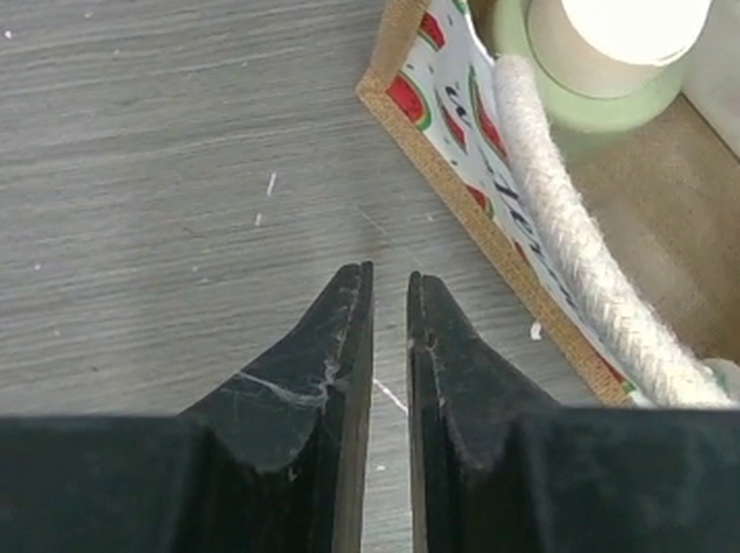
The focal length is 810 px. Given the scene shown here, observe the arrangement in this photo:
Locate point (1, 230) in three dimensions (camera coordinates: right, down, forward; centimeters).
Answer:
(-16.1, -2.0, 35.9)

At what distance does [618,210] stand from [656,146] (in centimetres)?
3.7

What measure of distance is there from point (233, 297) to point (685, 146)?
225 mm

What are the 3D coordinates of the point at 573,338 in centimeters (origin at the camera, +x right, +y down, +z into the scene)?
(9.1, 2.7, 36.6)

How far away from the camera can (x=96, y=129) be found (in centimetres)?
36.5

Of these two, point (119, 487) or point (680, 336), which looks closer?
point (119, 487)

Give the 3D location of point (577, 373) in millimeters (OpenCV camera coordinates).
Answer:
(95, 44, 373)

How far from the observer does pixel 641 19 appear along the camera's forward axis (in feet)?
0.73

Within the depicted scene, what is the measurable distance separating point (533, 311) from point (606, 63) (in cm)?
16.4

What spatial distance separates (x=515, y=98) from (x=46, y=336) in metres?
0.26

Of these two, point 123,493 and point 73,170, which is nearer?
point 123,493

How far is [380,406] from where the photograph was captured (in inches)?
14.42

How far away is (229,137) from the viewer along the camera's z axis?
36.9 cm

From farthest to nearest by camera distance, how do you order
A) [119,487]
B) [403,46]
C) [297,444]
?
[403,46] → [297,444] → [119,487]

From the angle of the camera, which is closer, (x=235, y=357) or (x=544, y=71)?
(x=544, y=71)

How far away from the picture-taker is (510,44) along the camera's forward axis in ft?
0.83

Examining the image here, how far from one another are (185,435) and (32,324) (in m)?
0.34

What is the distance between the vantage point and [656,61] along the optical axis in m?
0.22

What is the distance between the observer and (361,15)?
1.236 ft

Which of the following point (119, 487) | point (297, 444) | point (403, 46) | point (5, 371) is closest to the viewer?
point (119, 487)

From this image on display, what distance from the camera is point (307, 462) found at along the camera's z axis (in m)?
0.08

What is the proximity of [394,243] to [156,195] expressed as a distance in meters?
0.11

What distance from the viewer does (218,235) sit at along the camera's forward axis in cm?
36.6
